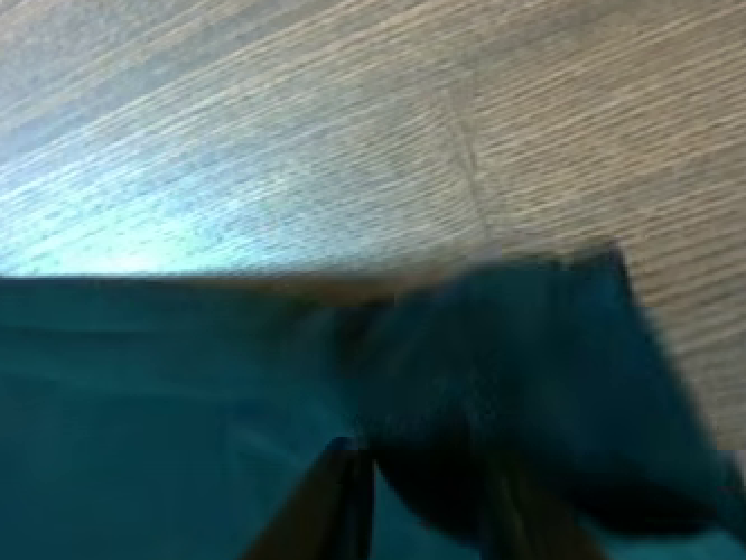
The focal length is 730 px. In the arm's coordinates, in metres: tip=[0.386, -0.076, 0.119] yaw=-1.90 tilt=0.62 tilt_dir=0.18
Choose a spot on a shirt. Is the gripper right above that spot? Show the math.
Shirt: at (523, 364)
Spot straight below the gripper: (568, 367)
Offset right in the image ≈ -0.013 m
Offset up in the image ≈ 0.001 m
Image right, in the arm's axes = (cos(yaw), sin(yaw)) = (cos(-1.90), sin(-1.90)) = (-0.323, -0.946)
Image up, in the arm's axes = (-sin(yaw), cos(yaw)) = (0.946, -0.323)
Move = offset right * image right + offset up * image up = -0.013 * (-0.323, -0.946) + 0.001 * (0.946, -0.323) = (0.005, 0.012) m
Goal = tip + move = (0.386, -0.076) + (0.005, 0.012) = (0.391, -0.064) m
Length of the move = sqrt(0.005^2 + 0.012^2) = 0.013 m
Lined up (within 0.02 m)? 0.013 < 0.02, so yes
